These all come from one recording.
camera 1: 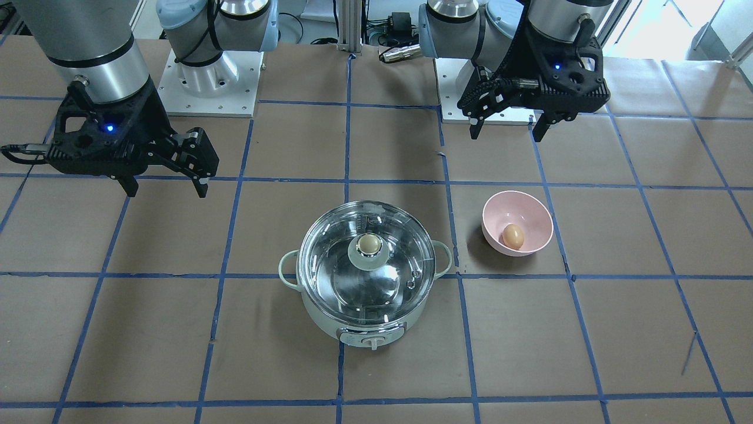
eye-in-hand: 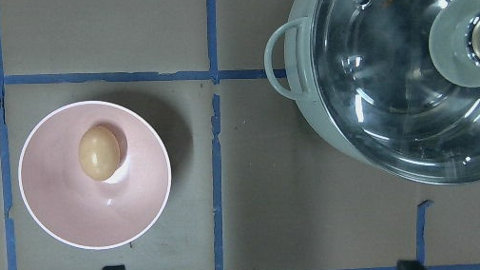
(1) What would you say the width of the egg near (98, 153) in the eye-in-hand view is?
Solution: Approximately 1.6 inches
